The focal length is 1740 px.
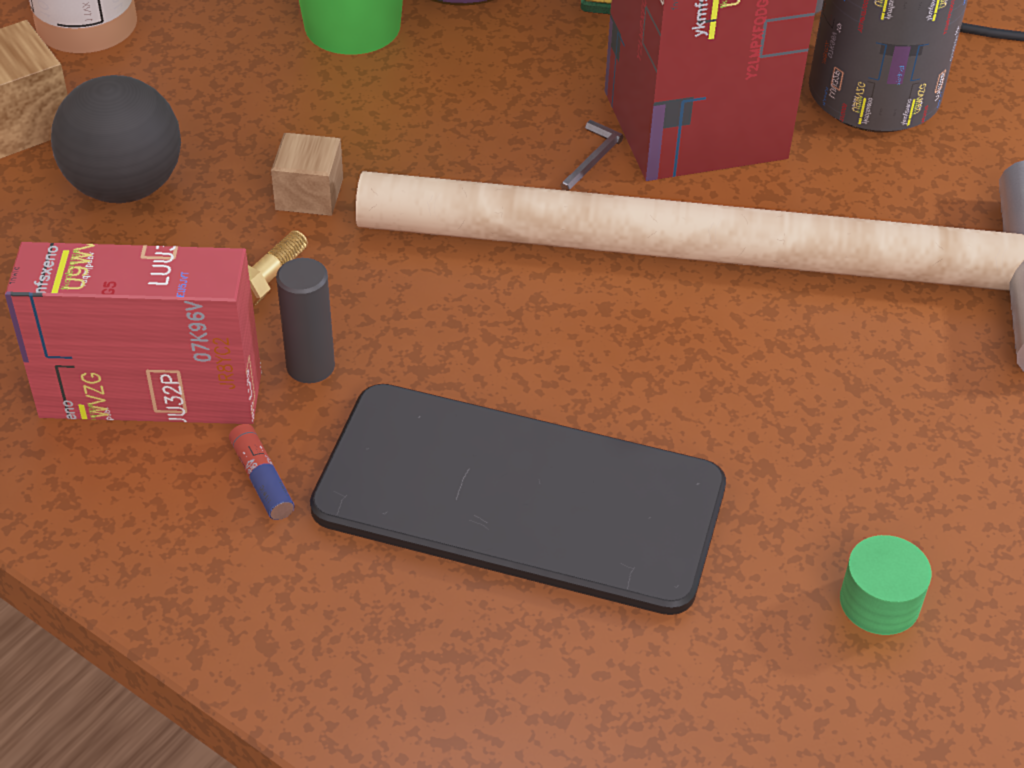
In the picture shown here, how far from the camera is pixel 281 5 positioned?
895 millimetres

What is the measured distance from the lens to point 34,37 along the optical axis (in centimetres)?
80.8

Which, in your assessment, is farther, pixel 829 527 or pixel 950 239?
pixel 950 239

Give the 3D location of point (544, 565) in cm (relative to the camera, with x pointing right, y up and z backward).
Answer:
(1.2, -6.8, -65.0)

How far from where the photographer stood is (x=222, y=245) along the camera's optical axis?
0.775 metres

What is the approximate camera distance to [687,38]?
75.2 centimetres

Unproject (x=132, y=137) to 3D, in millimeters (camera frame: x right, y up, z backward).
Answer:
(-164, 107, -753)

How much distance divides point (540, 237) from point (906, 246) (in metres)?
0.158

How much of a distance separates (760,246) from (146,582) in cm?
29.7

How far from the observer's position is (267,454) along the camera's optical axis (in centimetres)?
68.5

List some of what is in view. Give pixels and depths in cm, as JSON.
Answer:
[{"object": "phone", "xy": [522, 497], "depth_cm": 67.2}, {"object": "bolt", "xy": [273, 262], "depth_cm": 75.1}]

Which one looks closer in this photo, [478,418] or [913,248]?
[478,418]

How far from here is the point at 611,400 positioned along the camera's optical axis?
717 millimetres

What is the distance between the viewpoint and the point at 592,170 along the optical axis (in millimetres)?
814

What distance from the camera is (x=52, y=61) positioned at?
796 mm

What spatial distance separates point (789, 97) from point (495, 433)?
224 mm

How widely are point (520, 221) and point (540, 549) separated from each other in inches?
6.71

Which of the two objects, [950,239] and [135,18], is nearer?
[950,239]
